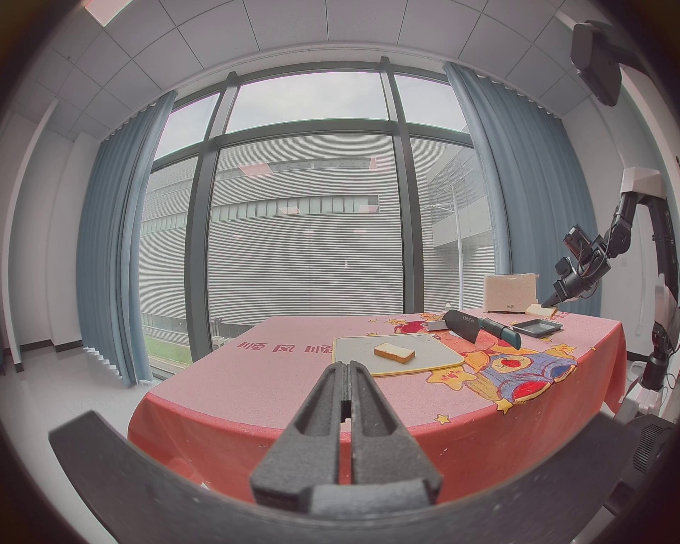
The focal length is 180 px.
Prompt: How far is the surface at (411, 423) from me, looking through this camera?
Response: 6.5 in

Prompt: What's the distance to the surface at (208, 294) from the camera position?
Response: 47.0 in

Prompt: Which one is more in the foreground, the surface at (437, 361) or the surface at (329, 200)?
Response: the surface at (437, 361)

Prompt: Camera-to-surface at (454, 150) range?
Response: 42.5 in

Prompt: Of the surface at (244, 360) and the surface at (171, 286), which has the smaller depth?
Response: the surface at (244, 360)

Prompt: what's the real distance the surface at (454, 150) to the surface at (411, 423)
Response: 63.2 in

